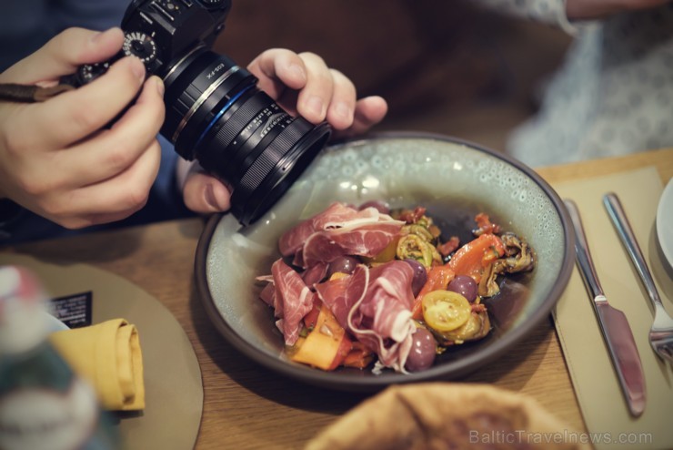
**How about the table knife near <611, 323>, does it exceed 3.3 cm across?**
no

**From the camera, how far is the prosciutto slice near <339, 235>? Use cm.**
Looks like 64.2 cm.

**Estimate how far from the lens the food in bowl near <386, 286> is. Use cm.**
It's roughly 58.9 cm from the lens.

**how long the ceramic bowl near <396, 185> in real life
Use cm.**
I make the ceramic bowl near <396, 185> about 26.4 cm.

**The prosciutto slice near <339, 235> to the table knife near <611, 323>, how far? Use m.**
Approximately 0.187 m.

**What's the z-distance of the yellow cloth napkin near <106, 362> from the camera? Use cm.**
Around 58.0 cm.

